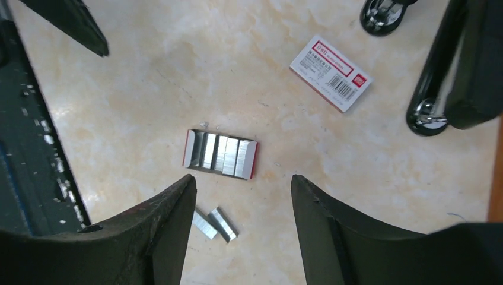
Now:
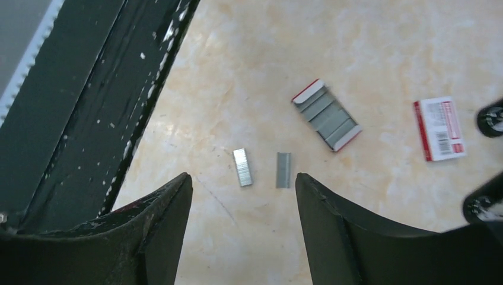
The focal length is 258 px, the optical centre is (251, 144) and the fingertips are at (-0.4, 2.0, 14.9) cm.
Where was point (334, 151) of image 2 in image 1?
[248, 178]
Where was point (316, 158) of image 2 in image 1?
[242, 193]
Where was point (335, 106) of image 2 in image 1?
[222, 138]
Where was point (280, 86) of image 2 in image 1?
[169, 158]
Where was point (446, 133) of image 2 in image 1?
[338, 75]
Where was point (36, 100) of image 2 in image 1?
out of view
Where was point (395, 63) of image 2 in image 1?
[245, 46]
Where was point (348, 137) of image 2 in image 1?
[250, 157]
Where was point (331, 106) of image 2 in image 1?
[219, 140]
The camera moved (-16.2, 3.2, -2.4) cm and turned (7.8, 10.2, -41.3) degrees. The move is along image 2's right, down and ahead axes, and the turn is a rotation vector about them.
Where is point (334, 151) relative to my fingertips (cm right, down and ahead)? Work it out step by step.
In image 1: (248, 178)
Lens distortion: small
Without the rotation = (248, 178) rotated by (-7.8, -10.2, 41.3) degrees = (169, 185)
Disparity in x = 169 − 334 = -165 px
Pixels from centre = 169 − 251 = -82 px
Depth = (focal length × move right − pixels from centre × move ahead) ÷ disparity = (258 × (-16.2) − (-82) × (-2.4)) ÷ (-165) = (-4179.6 − 196.8) ÷ (-165) = -4376.4 ÷ (-165) = 26.5 cm
Right of the camera = (x − centre x) × depth ÷ focal length = (334 − 251) × 26.5 ÷ 258 = 8.5 cm
Down from the camera = (y − centre y) × depth ÷ focal length = (151 − 144) × 26.5 ÷ 258 = 0.7 cm
Offset = (right, down, depth) − fingertips = (8.5, 0.7, 26.5) − (-0.4, 2.0, 14.9) = (8.9, -1.3, 11.6) cm
Between the fingers? no
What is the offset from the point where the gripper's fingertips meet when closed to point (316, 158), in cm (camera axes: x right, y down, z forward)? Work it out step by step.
In image 1: (242, 193)
Lens distortion: small
Without the rotation = (242, 193) rotated by (-7.8, -10.2, 41.3) degrees = (153, 194)
Disparity in x = 153 − 316 = -163 px
Pixels from centre = 153 − 251 = -98 px
Depth = (focal length × move right − pixels from centre × move ahead) ÷ disparity = (258 × (-16.2) − (-98) × (-2.4)) ÷ (-163) = (-4179.6 − 235.2) ÷ (-163) = -4414.8 ÷ (-163) = 27.1 cm
Right of the camera = (x − centre x) × depth ÷ focal length = (316 − 251) × 27.1 ÷ 258 = 6.8 cm
Down from the camera = (y − centre y) × depth ÷ focal length = (158 − 144) × 27.1 ÷ 258 = 1.5 cm
Offset = (right, down, depth) − fingertips = (6.8, 1.5, 27.1) − (-0.4, 2.0, 14.9) = (7.2, -0.5, 12.2) cm
Between the fingers? no
